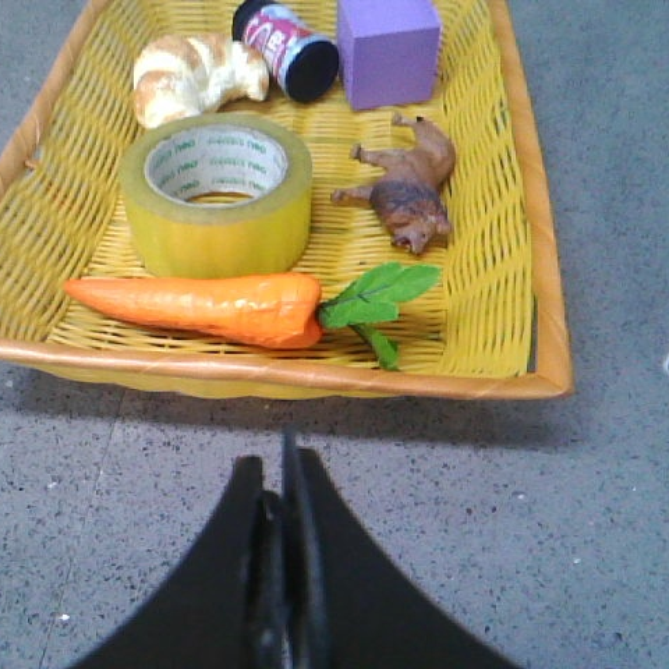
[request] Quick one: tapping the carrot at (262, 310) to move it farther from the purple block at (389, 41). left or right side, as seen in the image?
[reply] Right
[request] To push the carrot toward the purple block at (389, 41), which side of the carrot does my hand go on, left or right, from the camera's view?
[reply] Left
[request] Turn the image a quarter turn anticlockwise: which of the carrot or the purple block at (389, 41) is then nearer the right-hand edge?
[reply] The carrot
